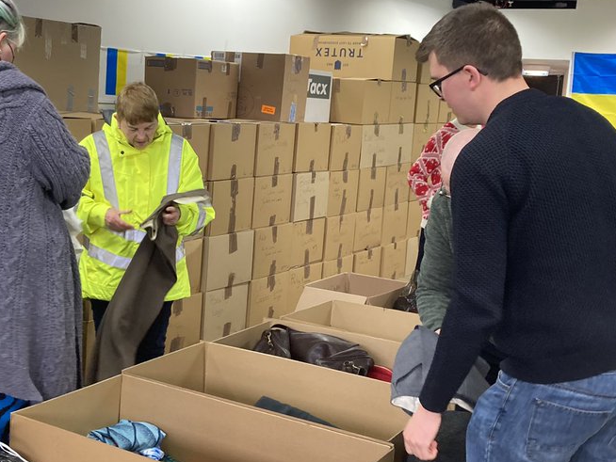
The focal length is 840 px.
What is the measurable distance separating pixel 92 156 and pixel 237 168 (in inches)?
63.8

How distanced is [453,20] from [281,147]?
10.8 ft

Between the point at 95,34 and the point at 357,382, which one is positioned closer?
the point at 357,382

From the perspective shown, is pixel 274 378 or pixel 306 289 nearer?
pixel 274 378

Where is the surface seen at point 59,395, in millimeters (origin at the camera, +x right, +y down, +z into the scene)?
(-580, 385, 1910)

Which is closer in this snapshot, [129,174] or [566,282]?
[566,282]

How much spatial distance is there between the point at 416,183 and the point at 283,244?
2172 mm

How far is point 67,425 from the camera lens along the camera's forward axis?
1889mm

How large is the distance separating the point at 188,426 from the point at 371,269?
14.1 feet

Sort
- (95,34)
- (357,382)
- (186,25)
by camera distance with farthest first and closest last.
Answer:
1. (186,25)
2. (95,34)
3. (357,382)

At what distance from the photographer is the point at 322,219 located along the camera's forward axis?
5.44 metres

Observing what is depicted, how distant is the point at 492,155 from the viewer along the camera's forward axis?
55.5 inches

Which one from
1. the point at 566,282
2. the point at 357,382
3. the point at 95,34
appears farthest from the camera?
the point at 95,34

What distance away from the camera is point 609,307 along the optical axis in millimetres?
1450

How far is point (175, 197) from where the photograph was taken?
275 cm

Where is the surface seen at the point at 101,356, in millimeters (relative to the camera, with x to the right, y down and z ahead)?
(-684, 415, 2720)

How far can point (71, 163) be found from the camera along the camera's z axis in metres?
1.77

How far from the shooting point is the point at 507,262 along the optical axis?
4.73 feet

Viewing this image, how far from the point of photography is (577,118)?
148 centimetres

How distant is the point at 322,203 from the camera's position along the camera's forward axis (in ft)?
17.7

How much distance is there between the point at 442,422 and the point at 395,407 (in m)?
0.23

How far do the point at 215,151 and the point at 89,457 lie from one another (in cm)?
268

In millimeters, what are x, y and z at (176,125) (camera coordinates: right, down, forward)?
(-630, -504, 3983)
